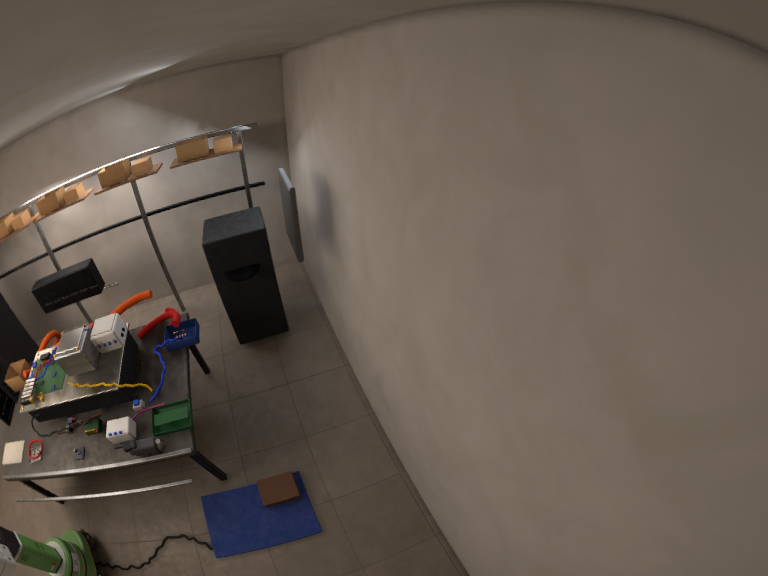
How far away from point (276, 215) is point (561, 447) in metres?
3.875

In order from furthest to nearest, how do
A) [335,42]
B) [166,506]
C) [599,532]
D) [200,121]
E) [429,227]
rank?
[200,121], [166,506], [335,42], [429,227], [599,532]

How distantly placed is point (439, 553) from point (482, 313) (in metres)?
2.024

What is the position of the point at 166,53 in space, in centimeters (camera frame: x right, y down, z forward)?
(-95.7, -103.2, 87.3)

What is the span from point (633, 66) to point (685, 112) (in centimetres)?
11.5

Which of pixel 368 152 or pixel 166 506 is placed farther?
pixel 166 506

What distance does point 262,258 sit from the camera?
8.708ft

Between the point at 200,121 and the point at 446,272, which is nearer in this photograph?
the point at 446,272

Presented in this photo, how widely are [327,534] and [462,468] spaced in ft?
4.428

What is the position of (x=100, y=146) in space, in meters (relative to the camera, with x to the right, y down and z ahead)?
(-3.084, -1.539, 2.183)

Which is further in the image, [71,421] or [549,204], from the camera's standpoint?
[71,421]

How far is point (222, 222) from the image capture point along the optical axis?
2578mm

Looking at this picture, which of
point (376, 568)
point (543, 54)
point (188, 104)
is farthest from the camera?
point (188, 104)

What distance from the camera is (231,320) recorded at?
2.888 meters

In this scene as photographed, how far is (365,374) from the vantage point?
254.9 cm

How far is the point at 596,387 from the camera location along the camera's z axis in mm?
557

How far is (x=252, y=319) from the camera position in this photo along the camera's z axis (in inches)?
118.23

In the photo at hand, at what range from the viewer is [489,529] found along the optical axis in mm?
1148

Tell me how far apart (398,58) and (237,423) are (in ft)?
9.504

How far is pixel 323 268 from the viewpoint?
2995 mm

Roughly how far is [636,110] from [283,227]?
404.0 cm

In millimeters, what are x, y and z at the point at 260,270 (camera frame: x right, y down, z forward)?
(-1125, -159, 2717)

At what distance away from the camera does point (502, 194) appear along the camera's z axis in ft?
2.289
